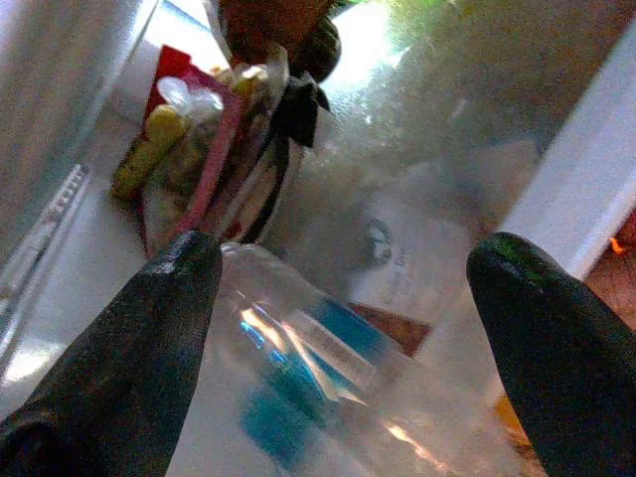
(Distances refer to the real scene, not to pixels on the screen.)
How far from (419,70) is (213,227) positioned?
0.20 meters

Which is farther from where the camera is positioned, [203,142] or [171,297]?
[203,142]

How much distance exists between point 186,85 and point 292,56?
9.3 cm

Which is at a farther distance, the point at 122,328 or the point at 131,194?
the point at 131,194

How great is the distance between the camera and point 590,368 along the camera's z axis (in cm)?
6.3

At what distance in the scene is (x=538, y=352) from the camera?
0.247 feet

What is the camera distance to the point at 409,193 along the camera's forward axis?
0.890ft

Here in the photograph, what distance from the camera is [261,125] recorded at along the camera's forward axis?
292 millimetres

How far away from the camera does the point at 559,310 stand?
7.1 cm

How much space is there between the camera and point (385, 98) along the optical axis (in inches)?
13.07

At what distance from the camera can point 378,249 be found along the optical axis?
10.12 inches

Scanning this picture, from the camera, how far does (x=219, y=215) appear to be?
305 mm

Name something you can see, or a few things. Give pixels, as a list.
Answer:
- clear bottle (328, 377)

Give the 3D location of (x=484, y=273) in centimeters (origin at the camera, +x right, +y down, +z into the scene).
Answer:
(3.9, 0.8, 9.5)

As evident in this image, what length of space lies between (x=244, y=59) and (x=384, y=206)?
145 mm

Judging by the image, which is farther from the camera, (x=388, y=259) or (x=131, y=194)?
(x=131, y=194)

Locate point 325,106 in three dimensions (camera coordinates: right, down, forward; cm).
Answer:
(0.4, -9.8, 30.2)

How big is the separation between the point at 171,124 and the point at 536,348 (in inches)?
11.54
